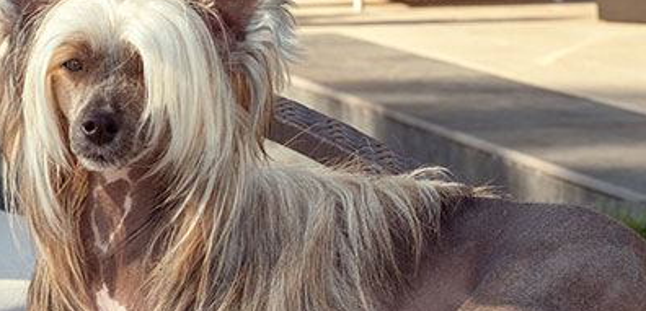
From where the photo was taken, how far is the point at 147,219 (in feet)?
9.07

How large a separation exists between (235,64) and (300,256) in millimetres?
351

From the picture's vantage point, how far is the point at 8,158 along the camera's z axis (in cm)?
280

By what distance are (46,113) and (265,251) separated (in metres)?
0.45

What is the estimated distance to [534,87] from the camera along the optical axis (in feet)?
24.3

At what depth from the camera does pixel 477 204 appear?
9.73ft

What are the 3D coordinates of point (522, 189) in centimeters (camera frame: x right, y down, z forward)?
(70, 12, 560)

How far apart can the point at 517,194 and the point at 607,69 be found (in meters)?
2.50

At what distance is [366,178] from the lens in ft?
9.82

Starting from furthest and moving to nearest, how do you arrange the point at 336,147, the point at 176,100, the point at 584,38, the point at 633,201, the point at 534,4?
1. the point at 534,4
2. the point at 584,38
3. the point at 633,201
4. the point at 336,147
5. the point at 176,100

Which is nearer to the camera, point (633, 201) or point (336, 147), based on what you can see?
point (336, 147)

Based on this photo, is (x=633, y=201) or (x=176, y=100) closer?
(x=176, y=100)

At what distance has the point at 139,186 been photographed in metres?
2.75

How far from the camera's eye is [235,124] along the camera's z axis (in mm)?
2690

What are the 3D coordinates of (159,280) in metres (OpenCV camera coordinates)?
(-0.28, 0.22, 2.74)

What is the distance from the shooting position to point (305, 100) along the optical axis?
743cm

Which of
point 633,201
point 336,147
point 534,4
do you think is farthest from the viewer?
point 534,4

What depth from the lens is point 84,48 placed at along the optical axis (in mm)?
2576

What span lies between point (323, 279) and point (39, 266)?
526mm

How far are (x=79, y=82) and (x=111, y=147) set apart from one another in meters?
0.12

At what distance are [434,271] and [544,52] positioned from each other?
5.84 metres

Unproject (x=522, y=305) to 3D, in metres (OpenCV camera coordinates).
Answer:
(0.34, 0.25, 2.71)

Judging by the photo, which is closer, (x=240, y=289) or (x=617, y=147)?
(x=240, y=289)
